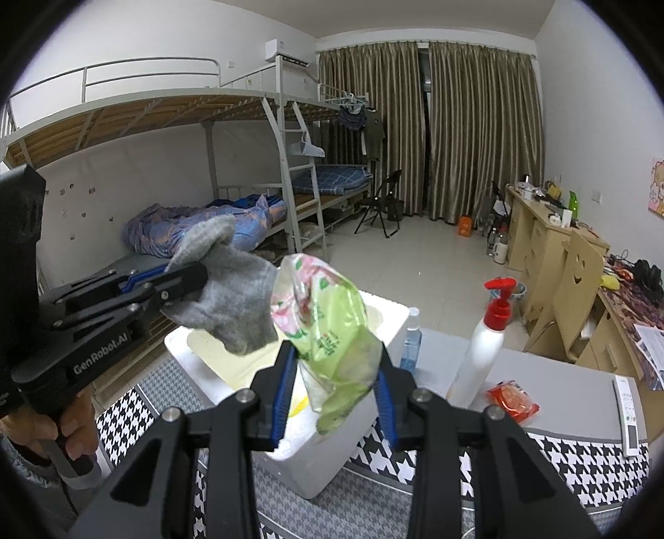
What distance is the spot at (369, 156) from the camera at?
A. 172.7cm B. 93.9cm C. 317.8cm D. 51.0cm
C
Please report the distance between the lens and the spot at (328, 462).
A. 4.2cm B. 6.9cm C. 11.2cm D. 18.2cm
D
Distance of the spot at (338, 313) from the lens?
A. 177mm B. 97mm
B
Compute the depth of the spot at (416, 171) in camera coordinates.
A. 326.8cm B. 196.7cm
A
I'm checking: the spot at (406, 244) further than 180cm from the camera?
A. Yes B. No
A
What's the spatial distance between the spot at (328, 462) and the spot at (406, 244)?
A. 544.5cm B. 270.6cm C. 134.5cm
B
